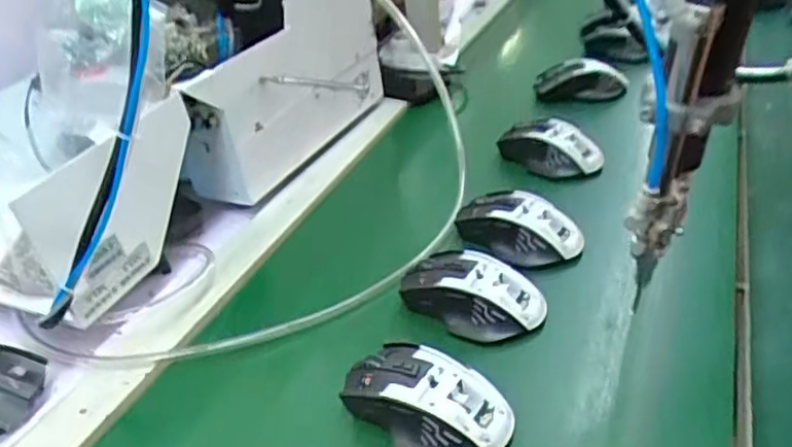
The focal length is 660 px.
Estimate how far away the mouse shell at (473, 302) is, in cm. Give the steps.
Edges: (417, 264), (535, 330)
Actual size ~ 10.6 cm
Apparent size = sqrt((535 - 417)**2 + (330 - 264)**2) = 135 px
Distance = focal length * actual size / apparent size = 660 * 10.6 / 135 = 51.8 cm
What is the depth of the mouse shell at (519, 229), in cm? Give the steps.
Edges: (468, 202), (577, 257)
Actual size ~ 11.0 cm
Apparent size = sqrt((577 - 468)**2 + (257 - 202)**2) = 122 px
Distance = focal length * actual size / apparent size = 660 * 11.0 / 122 = 59.5 cm
